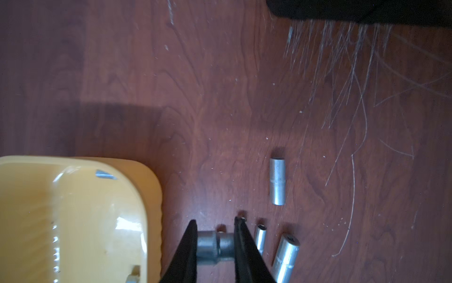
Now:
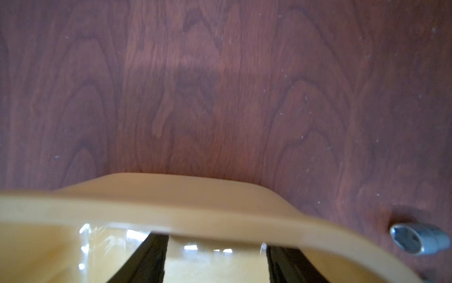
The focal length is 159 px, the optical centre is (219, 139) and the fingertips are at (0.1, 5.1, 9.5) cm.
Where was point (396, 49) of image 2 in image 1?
[216, 90]
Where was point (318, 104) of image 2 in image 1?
[177, 120]
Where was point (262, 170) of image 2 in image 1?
[149, 154]
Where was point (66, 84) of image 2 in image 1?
[52, 112]
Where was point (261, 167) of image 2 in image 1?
[149, 152]
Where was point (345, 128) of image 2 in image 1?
[192, 132]
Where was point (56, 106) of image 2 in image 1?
[48, 122]
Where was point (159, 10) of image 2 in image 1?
[95, 74]
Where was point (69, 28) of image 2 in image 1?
[54, 84]
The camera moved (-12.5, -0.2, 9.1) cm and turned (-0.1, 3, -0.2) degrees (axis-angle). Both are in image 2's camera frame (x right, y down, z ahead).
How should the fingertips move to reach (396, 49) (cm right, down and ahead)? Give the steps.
Same point in image 1: (216, 90)
Lens distortion: small
Corrected for the turn = (216, 90) rotated by (0.1, -3, 0.2) degrees = (208, 90)
Parallax in x = 208 - 396 = -188 px
Pixels from centre = 208 - 219 = -11 px
Depth = (focal length * move right - pixels from centre * move ahead) / parallax = (159 * (-12.5) - (-11) * 9.1) / (-188) = (-1987.5 - (-100.1)) / (-188) = -1887.4 / (-188) = 10.0 cm
Right of the camera: about 11.2 cm
Down from the camera: about -5.2 cm
From the fingertips = (right, down, depth) - fingertips = (11.2, -5.2, 10.0) - (0.1, 5.1, 9.5) = (11.1, -10.3, 0.5) cm
Between the fingers? no
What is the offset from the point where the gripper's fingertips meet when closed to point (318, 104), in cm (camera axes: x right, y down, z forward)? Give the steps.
Same point in image 1: (177, 120)
Lens distortion: small
Corrected for the turn = (177, 120) rotated by (0.1, -3, 0.2) degrees = (168, 119)
Parallax in x = 168 - 318 = -150 px
Pixels from centre = 168 - 219 = -51 px
Depth = (focal length * move right - pixels from centre * move ahead) / parallax = (159 * (-12.5) - (-51) * 9.1) / (-150) = (-1987.5 - (-464.1)) / (-150) = -1523.4 / (-150) = 10.2 cm
Right of the camera: about 6.4 cm
Down from the camera: about -2.1 cm
From the fingertips = (right, down, depth) - fingertips = (6.4, -2.1, 10.2) - (0.1, 5.1, 9.5) = (6.3, -7.2, 0.7) cm
Between the fingers? no
